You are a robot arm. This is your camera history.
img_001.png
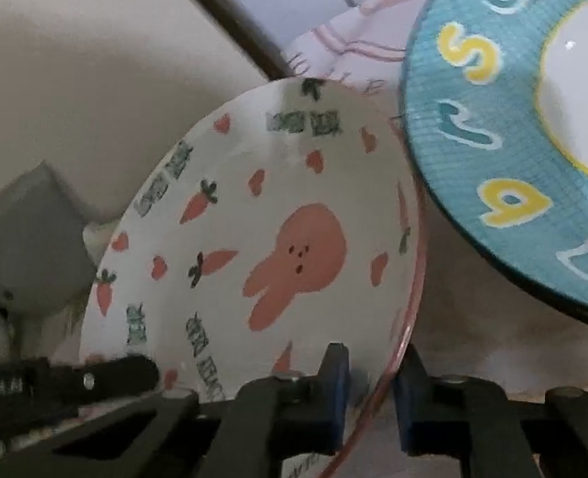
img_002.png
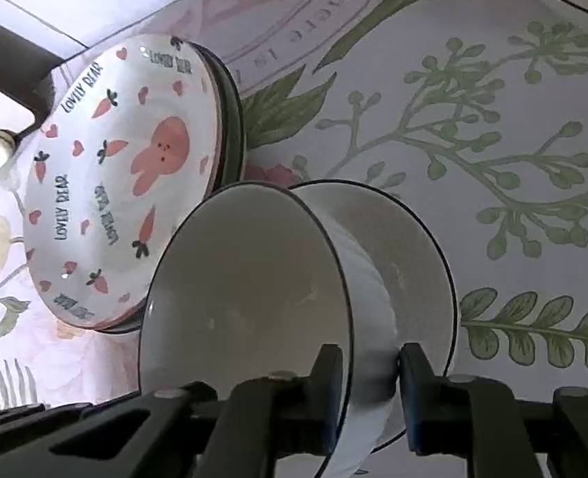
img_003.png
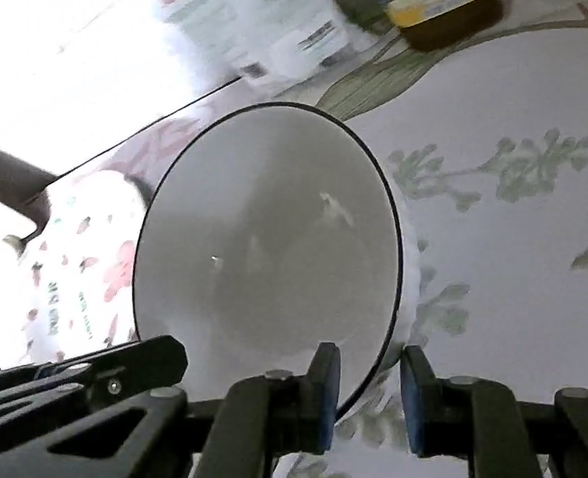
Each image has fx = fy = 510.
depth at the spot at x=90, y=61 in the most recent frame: 42.0 cm.
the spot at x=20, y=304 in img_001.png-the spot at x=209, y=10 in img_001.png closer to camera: The spot at x=209, y=10 in img_001.png.
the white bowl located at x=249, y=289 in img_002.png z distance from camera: 19.4 cm.
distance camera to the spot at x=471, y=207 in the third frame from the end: 13.3 cm.
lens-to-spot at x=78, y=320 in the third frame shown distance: 44.3 cm.
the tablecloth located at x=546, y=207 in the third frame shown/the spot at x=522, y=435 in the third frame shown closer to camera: The spot at x=522, y=435 in the third frame shown.
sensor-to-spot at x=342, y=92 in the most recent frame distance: 37.1 cm.
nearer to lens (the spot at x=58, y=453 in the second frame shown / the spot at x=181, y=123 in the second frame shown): The spot at x=58, y=453 in the second frame shown.
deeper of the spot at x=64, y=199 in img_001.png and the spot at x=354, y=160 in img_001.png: The spot at x=64, y=199 in img_001.png.
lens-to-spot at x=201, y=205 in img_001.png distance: 24.7 cm.
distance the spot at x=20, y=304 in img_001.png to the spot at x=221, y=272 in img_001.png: 25.2 cm.
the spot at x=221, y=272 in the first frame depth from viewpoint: 22.7 cm.
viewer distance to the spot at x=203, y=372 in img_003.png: 19.1 cm.
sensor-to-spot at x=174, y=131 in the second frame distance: 33.2 cm.
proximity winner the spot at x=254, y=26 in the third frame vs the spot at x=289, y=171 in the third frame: The spot at x=289, y=171 in the third frame.
